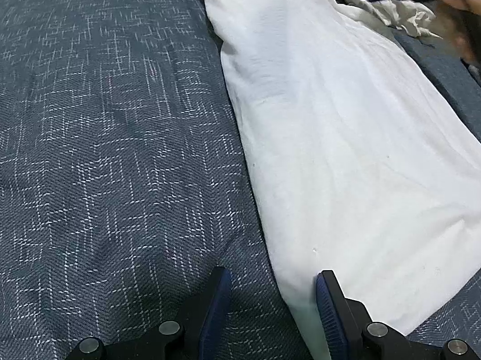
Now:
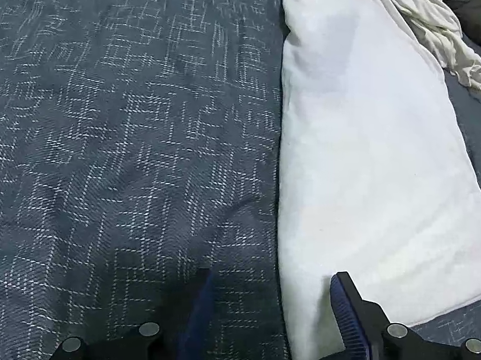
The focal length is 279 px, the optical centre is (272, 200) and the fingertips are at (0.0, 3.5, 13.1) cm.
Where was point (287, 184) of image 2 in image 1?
[267, 207]
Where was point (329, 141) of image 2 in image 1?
[295, 146]
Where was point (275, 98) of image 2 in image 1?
[228, 116]
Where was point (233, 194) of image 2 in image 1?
[213, 238]
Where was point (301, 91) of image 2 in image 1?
[251, 101]
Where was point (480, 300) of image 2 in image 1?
out of view
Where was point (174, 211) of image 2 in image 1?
[162, 272]
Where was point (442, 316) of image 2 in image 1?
[470, 280]
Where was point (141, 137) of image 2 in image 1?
[103, 207]
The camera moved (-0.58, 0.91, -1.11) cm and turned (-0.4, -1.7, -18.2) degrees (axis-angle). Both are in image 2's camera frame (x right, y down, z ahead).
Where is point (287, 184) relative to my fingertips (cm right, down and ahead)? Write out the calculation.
Match in image 1: (267, 207)
Lens distortion: small
Corrected for the turn = (267, 207) rotated by (0.4, 1.7, 18.2) degrees = (274, 204)
Disparity in y = 204 − 184 = 20 px
Pixels from centre = 204 − 200 = 4 px
Depth = (focal length × move down − pixels from centre × move ahead) ÷ disparity = (279 × 0.91 − 4 × (-1.11)) ÷ 20 = (253.89 − (-4.44)) ÷ 20 = 258.33 ÷ 20 = 12.9 cm
Right of the camera = (x − centre x) × depth ÷ focal length = (287 − 272) × 12.9 ÷ 279 = 0.7 cm
Down from the camera = (y − centre y) × depth ÷ focal length = (184 − 200) × 12.9 ÷ 279 = -0.7 cm
Offset = (right, down, depth) − fingertips = (0.7, -0.7, 12.9) − (0.0, 3.5, 13.1) = (0.7, -4.2, -0.2) cm
Is that point where the fingertips would close? no
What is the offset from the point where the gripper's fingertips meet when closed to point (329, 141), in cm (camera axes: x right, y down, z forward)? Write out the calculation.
Match in image 1: (295, 146)
Lens distortion: too large to triangulate
Depth by eye ≈ 15.0 cm
Right of the camera ≈ 3.2 cm
Down from the camera ≈ -3.3 cm
Offset = (right, down, depth) − fingertips = (3.2, -3.3, 15.0) − (0.0, 3.5, 13.1) = (3.2, -6.8, 1.9) cm
Is that point where the fingertips would close? no
